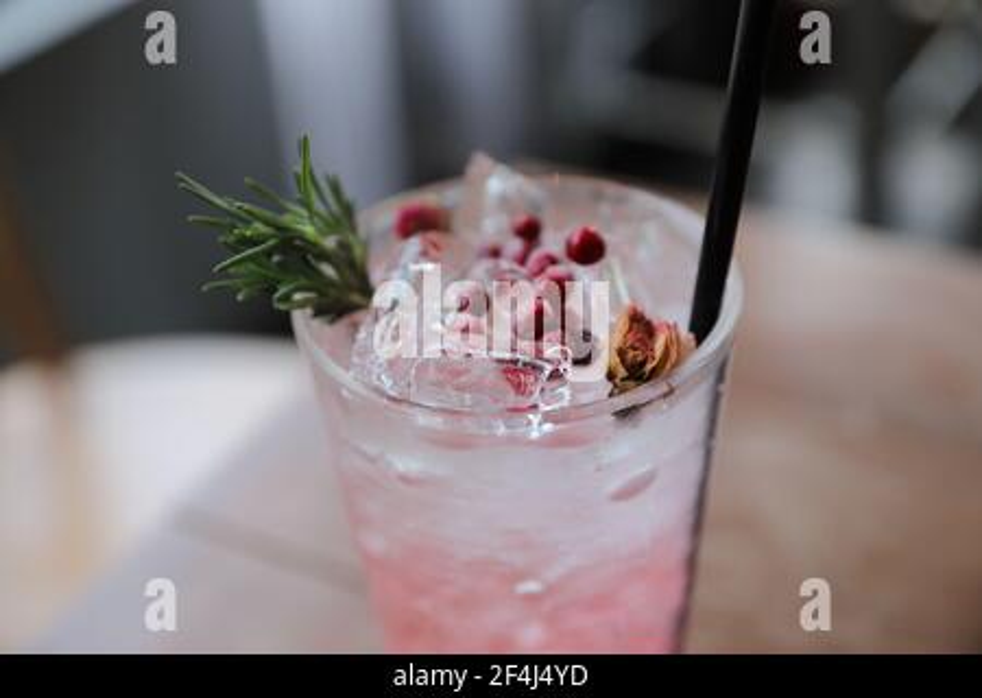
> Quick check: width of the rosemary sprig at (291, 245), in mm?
Something like 28 mm.
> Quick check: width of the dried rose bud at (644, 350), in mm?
Something like 17 mm.
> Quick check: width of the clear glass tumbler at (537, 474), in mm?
Something like 99 mm.
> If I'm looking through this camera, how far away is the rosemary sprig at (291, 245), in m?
About 0.388 m from the camera.
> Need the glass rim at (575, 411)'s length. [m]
Approximately 0.087 m.
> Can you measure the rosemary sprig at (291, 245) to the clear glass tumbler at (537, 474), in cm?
They're about 7.0 cm apart.
